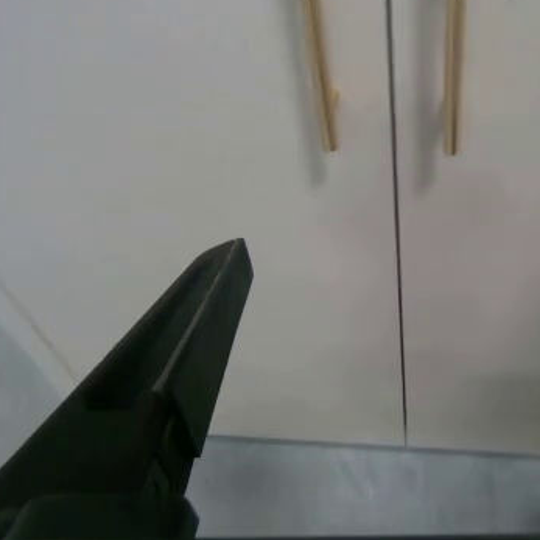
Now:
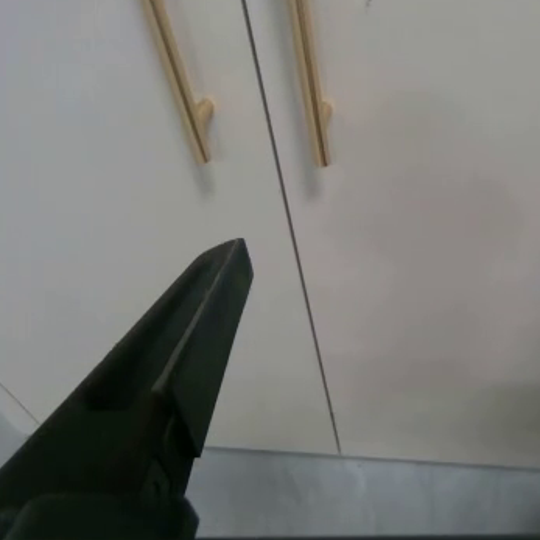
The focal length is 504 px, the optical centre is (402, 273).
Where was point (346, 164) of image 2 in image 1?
[466, 155]
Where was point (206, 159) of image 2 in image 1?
[332, 149]
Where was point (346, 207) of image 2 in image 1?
[456, 198]
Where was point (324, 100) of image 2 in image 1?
[457, 91]
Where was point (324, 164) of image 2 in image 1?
[452, 153]
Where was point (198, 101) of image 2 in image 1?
[334, 93]
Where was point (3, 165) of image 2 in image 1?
[112, 154]
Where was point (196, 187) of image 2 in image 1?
[309, 177]
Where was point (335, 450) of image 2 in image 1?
[393, 441]
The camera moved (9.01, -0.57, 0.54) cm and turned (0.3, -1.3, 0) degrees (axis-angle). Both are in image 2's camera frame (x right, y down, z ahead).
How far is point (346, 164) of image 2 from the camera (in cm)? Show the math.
In image 1: (466, 155)
Lens distortion: small
Without the rotation = (466, 155) rotated by (-0.3, 1.3, 0) degrees = (478, 157)
Disparity in x = 478 - 346 = 132 px
Pixels from centre = 478 - 402 = 76 px
Depth = (focal length · move right - pixels from centre · move ahead) / disparity = (504 · 9.01 - 76 · 0.54) / 132 = (4541.04 - 41.04) / 132 = 4500 / 132 = 34.1 cm
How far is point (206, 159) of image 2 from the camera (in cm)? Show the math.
In image 1: (332, 149)
Lens distortion: small
Without the rotation = (332, 149) rotated by (-0.3, 1.3, 0) degrees = (344, 152)
Disparity in x = 344 - 206 = 138 px
Pixels from centre = 344 - 402 = -58 px
Depth = (focal length · move right - pixels from centre · move ahead) / disparity = (504 · 9.01 - (-58) · 0.54) / 138 = (4541.04 - (-31.32)) / 138 = 4572.36 / 138 = 33.1 cm
